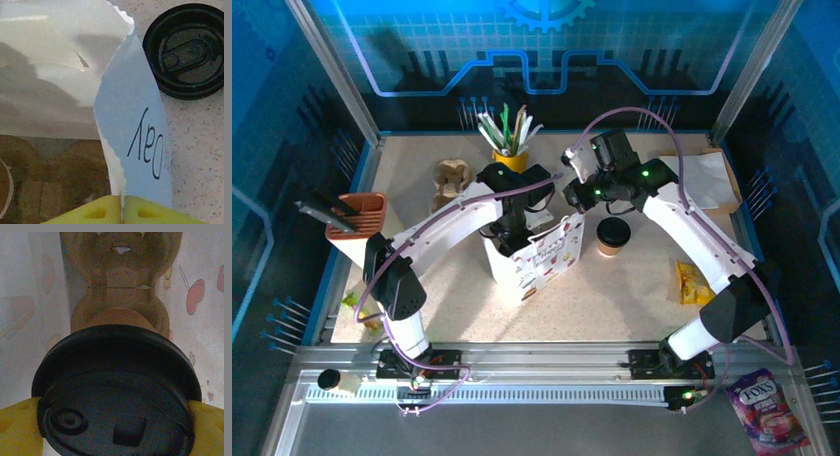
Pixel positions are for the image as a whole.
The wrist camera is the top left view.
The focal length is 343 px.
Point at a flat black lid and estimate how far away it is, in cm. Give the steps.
Position in the image: (193, 50)
Opposite edges: (177, 6), (212, 93)
Apparent size = sqrt((212 - 177)^2 + (93 - 6)^2) = 94 px
Real size ≈ 9.1 cm
Distance from the camera = focal length * real size / apparent size = 343 * 9.1 / 94 = 33.2 cm
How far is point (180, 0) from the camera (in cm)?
37.7
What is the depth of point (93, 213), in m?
0.080
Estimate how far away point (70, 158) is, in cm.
32.8
